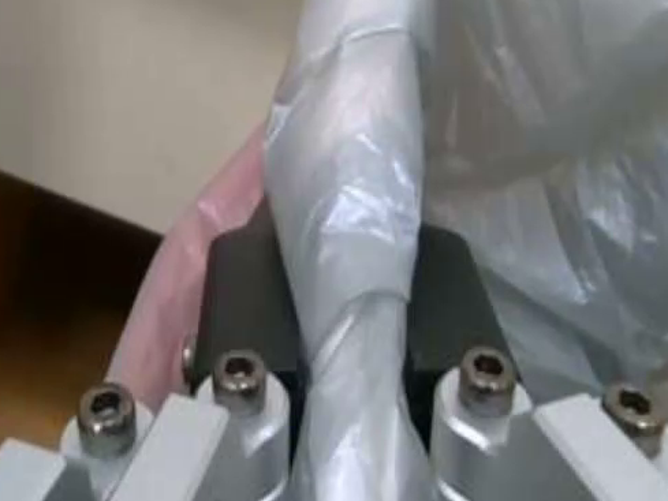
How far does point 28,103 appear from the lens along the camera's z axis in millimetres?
337

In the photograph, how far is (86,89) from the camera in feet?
1.10

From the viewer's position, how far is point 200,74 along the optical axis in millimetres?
334

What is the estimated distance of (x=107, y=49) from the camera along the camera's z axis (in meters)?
0.33

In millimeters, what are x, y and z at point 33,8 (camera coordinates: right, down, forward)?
(-150, -90, 317)

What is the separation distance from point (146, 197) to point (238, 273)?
0.854ft

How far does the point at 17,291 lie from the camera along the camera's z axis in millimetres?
604

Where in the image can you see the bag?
(593, 101)

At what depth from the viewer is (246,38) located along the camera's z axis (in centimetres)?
32.7

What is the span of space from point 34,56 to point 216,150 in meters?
0.10

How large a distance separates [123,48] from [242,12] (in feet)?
0.20

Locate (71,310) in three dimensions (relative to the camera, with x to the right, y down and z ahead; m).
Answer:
(-0.251, 0.043, 0.620)

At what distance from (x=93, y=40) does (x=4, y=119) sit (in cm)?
6.4

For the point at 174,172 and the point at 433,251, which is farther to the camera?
the point at 174,172

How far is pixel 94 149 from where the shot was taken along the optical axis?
1.146 ft

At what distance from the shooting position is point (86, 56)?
0.33 m
